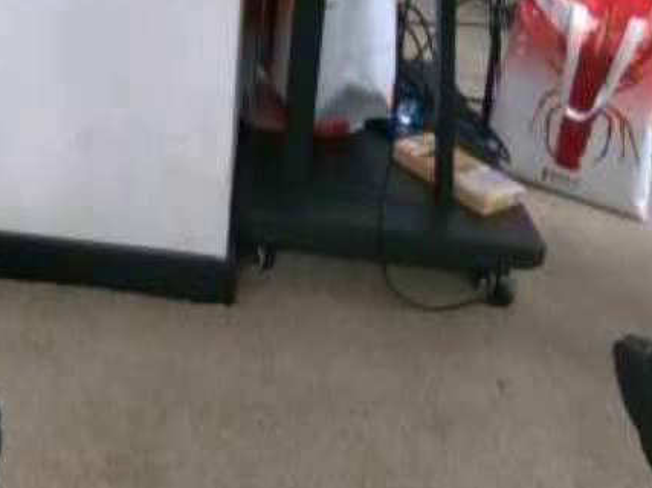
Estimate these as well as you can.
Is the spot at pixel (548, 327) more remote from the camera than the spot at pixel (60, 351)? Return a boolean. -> True
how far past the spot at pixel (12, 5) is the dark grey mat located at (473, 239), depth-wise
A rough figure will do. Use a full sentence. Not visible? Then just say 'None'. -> None
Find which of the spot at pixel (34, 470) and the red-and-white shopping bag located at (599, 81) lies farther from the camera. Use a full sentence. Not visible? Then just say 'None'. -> Between the spot at pixel (34, 470) and the red-and-white shopping bag located at (599, 81), the one lying at greater depth is the red-and-white shopping bag located at (599, 81).
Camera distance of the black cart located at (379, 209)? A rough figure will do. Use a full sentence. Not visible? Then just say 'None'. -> Along the camera's viewing axis, the black cart located at (379, 209) is 100 centimeters out.
